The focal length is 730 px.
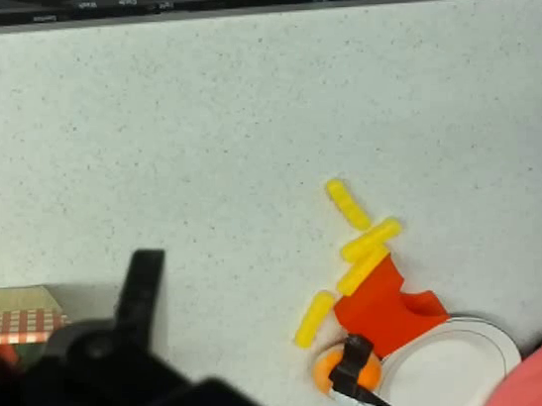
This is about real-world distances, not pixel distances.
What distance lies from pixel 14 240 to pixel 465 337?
16.24 inches

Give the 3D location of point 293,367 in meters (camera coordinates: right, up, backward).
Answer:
(0.020, -0.150, -0.669)

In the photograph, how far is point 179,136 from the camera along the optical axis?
0.541 meters

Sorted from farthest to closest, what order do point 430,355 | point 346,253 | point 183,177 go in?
point 430,355, point 346,253, point 183,177

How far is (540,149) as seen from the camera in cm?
64.0

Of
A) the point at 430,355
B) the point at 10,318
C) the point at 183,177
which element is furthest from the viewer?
the point at 430,355

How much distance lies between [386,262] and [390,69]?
17.1cm

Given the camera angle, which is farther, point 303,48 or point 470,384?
point 470,384

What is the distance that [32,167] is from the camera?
20.42 inches

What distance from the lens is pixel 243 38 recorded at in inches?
20.57

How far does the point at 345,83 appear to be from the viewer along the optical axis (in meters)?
0.561

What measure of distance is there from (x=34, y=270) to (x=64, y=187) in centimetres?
7.4

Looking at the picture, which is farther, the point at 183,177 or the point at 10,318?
the point at 183,177

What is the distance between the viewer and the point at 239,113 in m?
0.548

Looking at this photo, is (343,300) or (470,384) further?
(470,384)

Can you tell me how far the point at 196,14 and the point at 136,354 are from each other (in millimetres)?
431

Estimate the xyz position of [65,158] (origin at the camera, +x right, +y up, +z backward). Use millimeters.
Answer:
(-151, 32, -523)

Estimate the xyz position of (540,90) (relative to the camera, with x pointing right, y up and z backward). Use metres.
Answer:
(0.221, 0.093, -0.613)

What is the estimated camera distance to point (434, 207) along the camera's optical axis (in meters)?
0.635

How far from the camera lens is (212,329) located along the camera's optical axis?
62.6 cm

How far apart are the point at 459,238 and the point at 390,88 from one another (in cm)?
16.3

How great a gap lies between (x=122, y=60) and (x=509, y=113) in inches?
12.69

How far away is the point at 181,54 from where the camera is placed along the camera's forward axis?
51.4 cm
